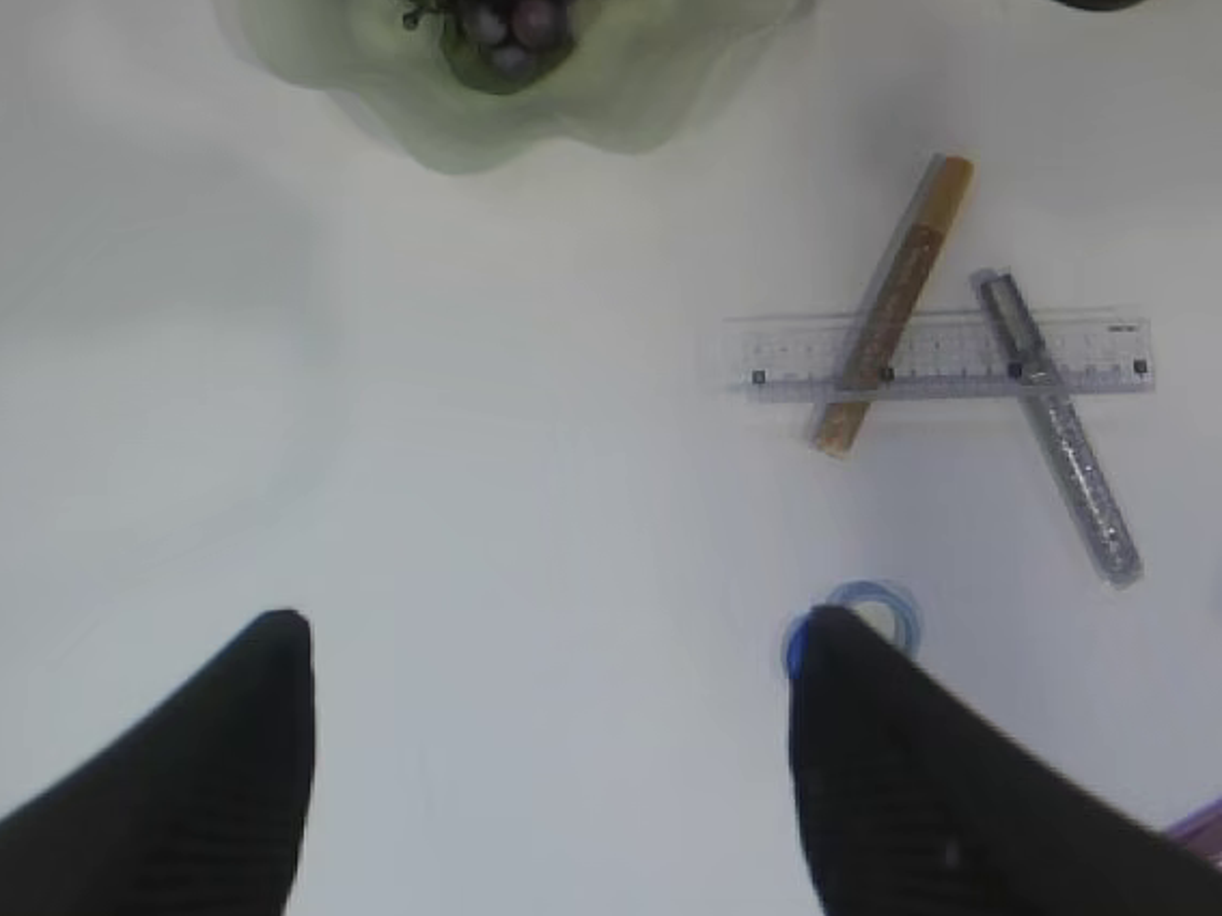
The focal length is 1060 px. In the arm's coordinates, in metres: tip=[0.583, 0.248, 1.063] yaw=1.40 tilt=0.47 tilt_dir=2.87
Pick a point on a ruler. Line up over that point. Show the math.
Ruler: pixel (774, 361)
Spot straight below the gripper: (501, 560)
Gap right in the image: about 0.109 m
Gap up in the image: about 0.080 m
Image right, in the arm's axes = (cos(yaw), sin(yaw)) = (cos(1.40), sin(1.40)) = (0.170, 0.985)
Image up, in the arm's axes = (-sin(yaw), cos(yaw)) = (-0.985, 0.170)
Move = gap right * image right + gap up * image up = 0.109 * (0.170, 0.985) + 0.080 * (-0.985, 0.170) = (-0.060, 0.121) m
Target = tip + move = (0.583, 0.248) + (-0.060, 0.121) = (0.523, 0.369) m
Distance to move = sqrt((-0.060)^2 + 0.121^2) = 0.135 m
Lined up to begin with (within 0.02 m)? 0.135 >= 0.02, so no
